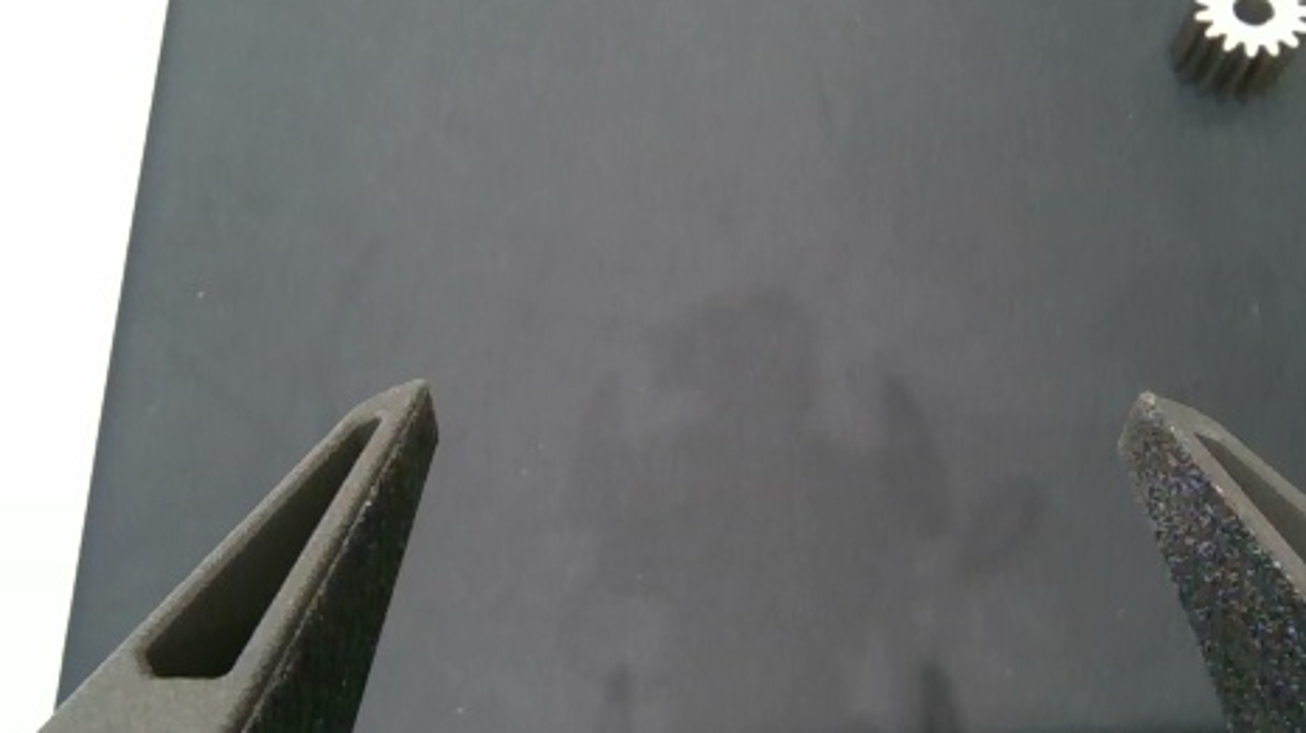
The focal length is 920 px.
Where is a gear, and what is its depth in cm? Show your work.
Location: (1245, 32)
Edges: (1198, 5), (1291, 58)
Apparent size = √((1291 - 1198)² + (58 - 5)²) = 107 px
Actual size ≈ 4.0 cm
Depth = focal length × actual size / apparent size = 920 × 4.0 / 107 = 34.4 cm
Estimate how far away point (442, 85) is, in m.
0.394
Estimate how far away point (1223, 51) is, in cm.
34.1
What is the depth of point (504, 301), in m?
0.360
